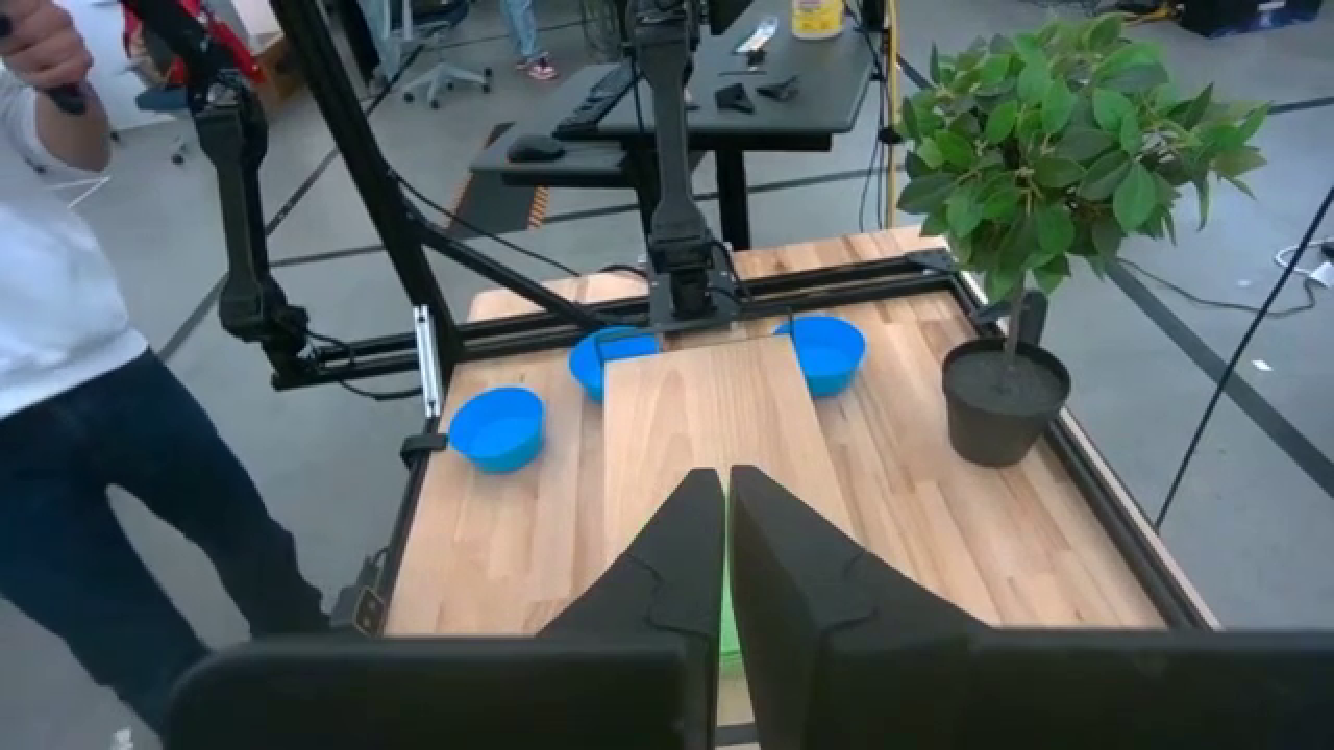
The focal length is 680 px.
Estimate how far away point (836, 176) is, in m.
2.892
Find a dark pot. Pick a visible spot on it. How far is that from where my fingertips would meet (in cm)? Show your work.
Where the fingertips would meet: at (726, 495), depth ≈ 10.9 cm
Dark pot: at (1003, 398), depth ≈ 67.8 cm
Forward = object depth − fingertip depth = 67.8 − 10.9 = 56.9 cm
Right of the fingertips ≈ 33.4 cm
Down from the fingertips ≈ 0.0 cm
Distance = √(forward² + right² + down²) = √(56.9² + 33.4² + 0.0²) = 66.0 cm
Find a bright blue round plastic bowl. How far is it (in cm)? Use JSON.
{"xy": [497, 419], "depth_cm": 87.5}
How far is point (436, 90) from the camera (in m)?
4.250
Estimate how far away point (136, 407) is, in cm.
99.5
